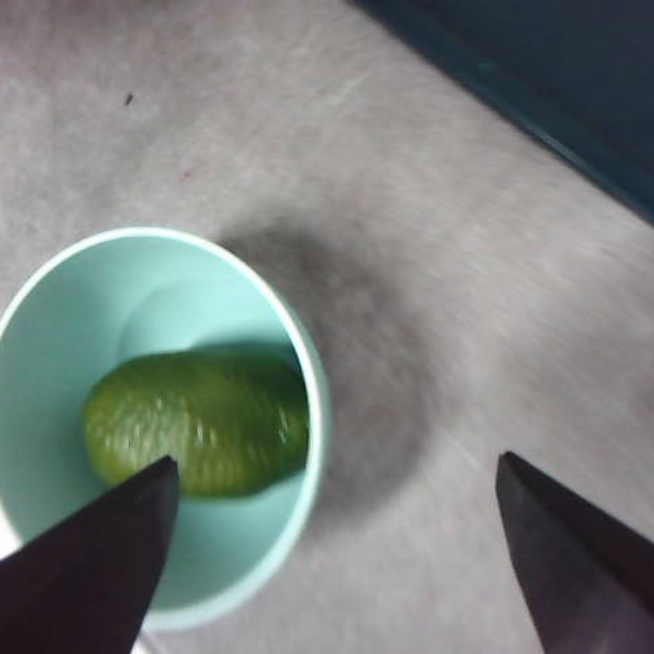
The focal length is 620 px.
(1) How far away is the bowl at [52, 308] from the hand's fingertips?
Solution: 13.8 centimeters
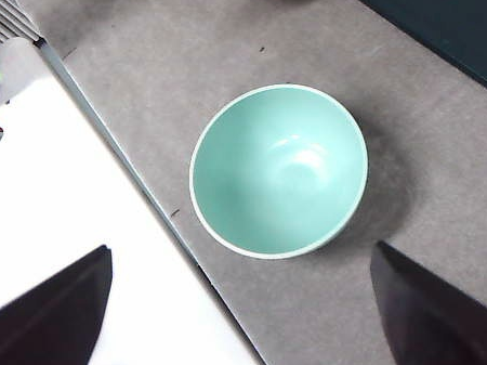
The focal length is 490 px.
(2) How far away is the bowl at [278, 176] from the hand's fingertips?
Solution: 25.1 centimeters
